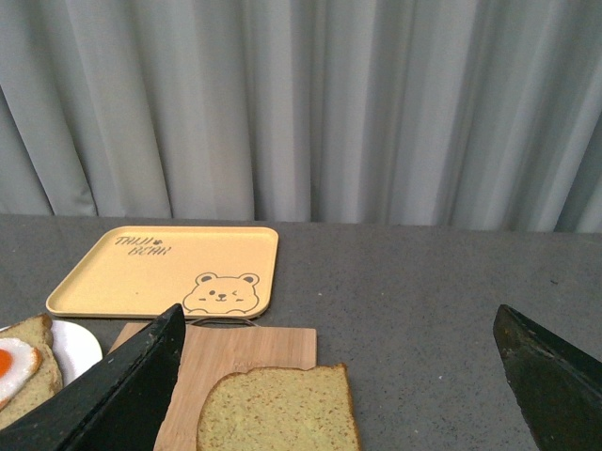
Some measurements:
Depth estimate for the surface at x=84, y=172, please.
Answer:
71.8 cm
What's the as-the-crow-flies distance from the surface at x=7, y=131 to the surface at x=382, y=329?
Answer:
71.1 cm
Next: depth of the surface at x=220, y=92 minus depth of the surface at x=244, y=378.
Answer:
22.4 cm
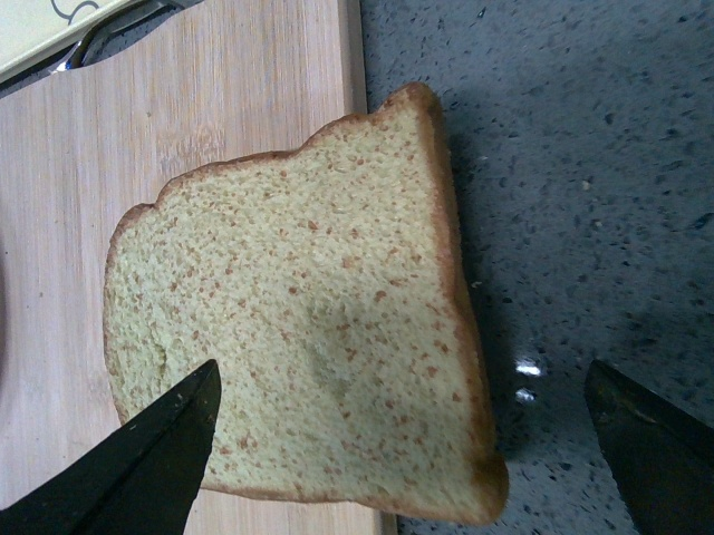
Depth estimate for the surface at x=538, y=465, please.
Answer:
12.7 cm
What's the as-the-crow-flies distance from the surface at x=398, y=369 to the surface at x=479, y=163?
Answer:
6.7 cm
